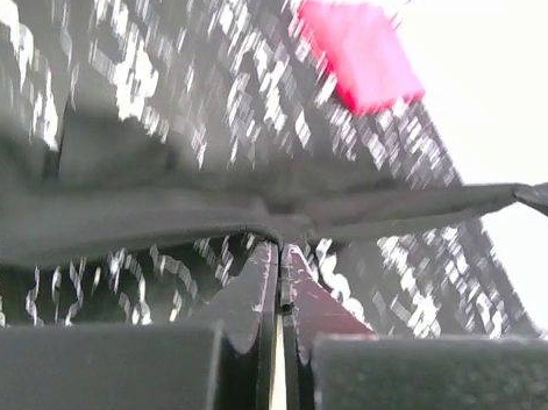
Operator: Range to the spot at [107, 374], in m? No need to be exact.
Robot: 0.03
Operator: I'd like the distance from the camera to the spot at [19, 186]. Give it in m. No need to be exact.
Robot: 0.48
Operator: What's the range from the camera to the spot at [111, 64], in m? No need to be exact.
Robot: 0.59
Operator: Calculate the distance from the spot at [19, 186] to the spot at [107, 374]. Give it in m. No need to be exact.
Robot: 0.51
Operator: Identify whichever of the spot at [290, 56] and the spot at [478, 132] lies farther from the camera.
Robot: spot at [478, 132]
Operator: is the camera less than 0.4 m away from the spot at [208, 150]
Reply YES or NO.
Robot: NO
